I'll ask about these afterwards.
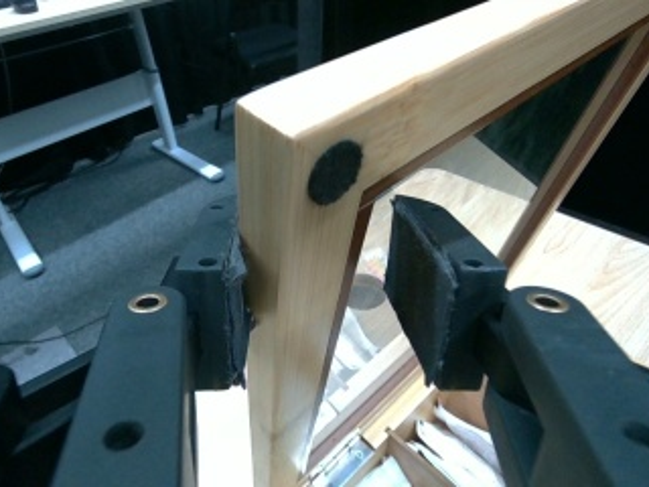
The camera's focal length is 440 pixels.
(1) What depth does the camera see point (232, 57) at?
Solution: Measured from the camera, point (232, 57) is 1.84 m away.
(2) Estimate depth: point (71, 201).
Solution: Looking through the camera, point (71, 201) is about 1.76 m away.
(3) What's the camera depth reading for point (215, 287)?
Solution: Judging by eye, point (215, 287) is 0.08 m from the camera.
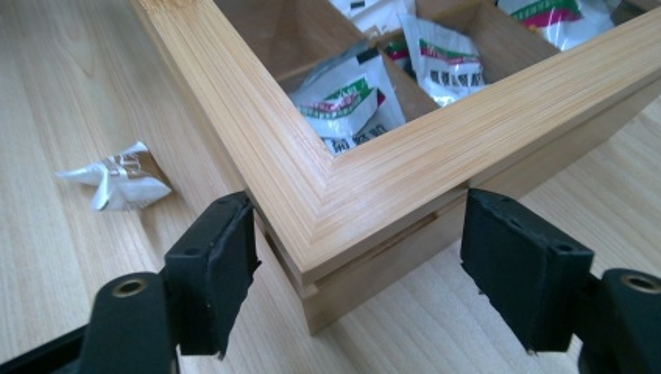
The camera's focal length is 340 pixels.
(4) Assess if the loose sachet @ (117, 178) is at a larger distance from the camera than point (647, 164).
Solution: No
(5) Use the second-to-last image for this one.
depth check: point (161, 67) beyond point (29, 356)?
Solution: Yes
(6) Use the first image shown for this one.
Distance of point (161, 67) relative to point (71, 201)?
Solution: The straight-line distance between point (71, 201) and point (161, 67) is 0.78 m.
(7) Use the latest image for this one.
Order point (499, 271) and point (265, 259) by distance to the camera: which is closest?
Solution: Of point (499, 271) and point (265, 259), nearest the camera position is point (499, 271).
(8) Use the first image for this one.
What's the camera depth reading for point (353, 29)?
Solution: Point (353, 29) appears at a camera distance of 1.28 m.
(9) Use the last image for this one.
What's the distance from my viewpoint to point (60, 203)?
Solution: Measured from the camera, point (60, 203) is 0.19 m away.
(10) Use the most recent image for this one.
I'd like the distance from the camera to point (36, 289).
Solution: Point (36, 289) appears at a camera distance of 0.17 m.
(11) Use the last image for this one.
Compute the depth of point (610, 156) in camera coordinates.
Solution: The distance between the lens and point (610, 156) is 0.21 m.
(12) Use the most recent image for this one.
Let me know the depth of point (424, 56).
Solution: Along the camera's viewing axis, point (424, 56) is 0.15 m out.
